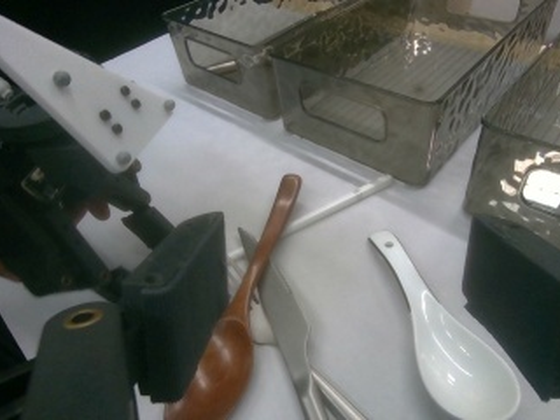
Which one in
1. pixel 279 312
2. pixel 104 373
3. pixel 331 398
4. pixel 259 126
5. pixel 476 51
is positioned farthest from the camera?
pixel 476 51

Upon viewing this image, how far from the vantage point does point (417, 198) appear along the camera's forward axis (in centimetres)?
28.4

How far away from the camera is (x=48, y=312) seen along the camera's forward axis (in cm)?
26.8

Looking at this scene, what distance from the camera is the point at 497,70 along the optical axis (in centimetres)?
30.1

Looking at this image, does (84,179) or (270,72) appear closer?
(84,179)

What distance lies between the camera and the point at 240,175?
1.099 ft

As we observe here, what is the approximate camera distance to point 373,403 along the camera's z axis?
0.635 ft

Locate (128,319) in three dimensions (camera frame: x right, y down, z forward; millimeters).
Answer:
(-25, 18, 66)

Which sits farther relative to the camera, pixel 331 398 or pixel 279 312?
pixel 279 312

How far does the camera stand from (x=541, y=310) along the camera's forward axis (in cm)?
7.1

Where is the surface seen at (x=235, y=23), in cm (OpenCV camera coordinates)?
(-5.5, -23.3, 48.0)

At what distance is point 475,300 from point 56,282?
0.613 ft

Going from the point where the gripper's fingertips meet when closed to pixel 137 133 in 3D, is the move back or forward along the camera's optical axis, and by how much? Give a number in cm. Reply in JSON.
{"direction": "forward", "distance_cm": 7.7}

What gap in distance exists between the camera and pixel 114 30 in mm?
628

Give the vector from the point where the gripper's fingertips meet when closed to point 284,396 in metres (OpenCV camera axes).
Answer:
(-0.015, 0.093, 0.092)

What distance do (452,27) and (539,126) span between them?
0.190 metres

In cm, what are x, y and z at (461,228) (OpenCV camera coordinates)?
(12.8, 1.3, 25.9)

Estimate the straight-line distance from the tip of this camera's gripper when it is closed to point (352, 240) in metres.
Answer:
0.161

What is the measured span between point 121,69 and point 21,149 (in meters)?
0.381

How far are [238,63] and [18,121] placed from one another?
0.224m

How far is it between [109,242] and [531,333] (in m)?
0.294

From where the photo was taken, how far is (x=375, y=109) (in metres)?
0.287

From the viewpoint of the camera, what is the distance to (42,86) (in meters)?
0.158

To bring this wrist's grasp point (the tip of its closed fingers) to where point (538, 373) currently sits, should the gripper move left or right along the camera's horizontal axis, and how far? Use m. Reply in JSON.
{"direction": "right", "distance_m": 0.034}

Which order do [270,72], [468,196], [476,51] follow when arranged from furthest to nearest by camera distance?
1. [476,51]
2. [270,72]
3. [468,196]

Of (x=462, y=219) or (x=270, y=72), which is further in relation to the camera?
(x=270, y=72)

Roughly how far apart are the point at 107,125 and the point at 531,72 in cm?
27.5
